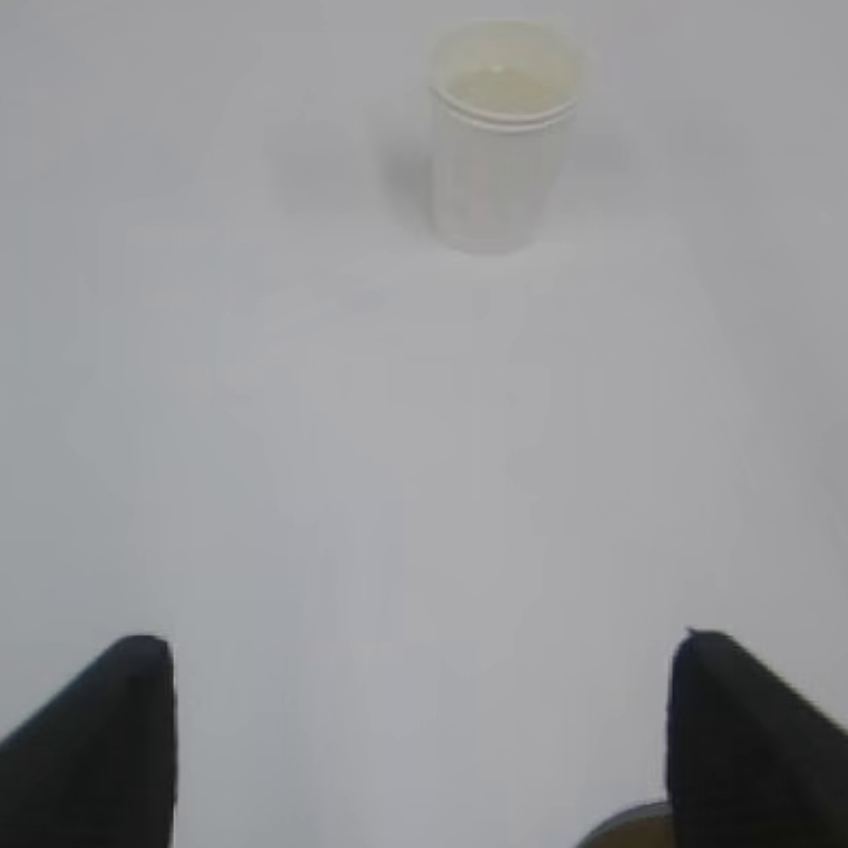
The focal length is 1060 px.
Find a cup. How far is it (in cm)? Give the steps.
Pixel: (506, 76)
Edge pixels: (506, 22), (506, 250)
Span in pixels = 250 - 22 = 228 px
Real span ≈ 10.0 cm
Depth = focal length * real span / span in pixels = 1060 * 10.0 / 228 = 46.5 cm
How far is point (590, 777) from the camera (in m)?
0.346
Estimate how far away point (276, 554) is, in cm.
39.1
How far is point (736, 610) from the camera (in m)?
0.388
